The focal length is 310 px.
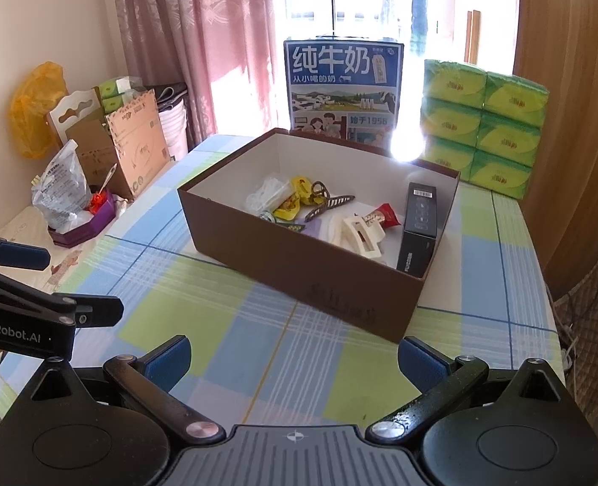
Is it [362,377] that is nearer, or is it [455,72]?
[362,377]

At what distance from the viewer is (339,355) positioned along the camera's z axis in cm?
34.9

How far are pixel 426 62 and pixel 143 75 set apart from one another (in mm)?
1803

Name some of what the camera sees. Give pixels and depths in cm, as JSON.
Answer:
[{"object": "white packet", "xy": [268, 192], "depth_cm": 54.0}, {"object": "brown cardboard box", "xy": [278, 253], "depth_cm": 37.4}, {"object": "yellow snack packet", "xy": [295, 196], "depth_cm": 55.6}, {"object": "black carton", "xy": [418, 223], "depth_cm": 39.3}, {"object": "red wrapper", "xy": [387, 215], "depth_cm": 49.2}, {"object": "purple box", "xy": [82, 228], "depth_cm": 96.1}]

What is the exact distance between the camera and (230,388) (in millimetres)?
321

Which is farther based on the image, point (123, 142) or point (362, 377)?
point (123, 142)

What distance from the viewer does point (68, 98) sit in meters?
1.109

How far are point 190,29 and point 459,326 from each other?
172.1cm

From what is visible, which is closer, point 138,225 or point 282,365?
point 282,365

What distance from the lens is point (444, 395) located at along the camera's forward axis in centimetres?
6.6

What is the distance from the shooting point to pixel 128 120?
1.129m

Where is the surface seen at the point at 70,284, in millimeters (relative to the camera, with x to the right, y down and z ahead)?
(-400, 66, 447)

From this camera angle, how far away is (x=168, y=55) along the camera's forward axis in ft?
4.903

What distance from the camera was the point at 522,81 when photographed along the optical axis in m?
0.436

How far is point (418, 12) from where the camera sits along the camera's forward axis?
1.466m

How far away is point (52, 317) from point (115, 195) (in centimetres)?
129.2

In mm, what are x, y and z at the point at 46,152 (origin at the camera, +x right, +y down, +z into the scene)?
(-1231, -469, 1140)

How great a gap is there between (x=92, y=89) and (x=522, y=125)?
177.1cm
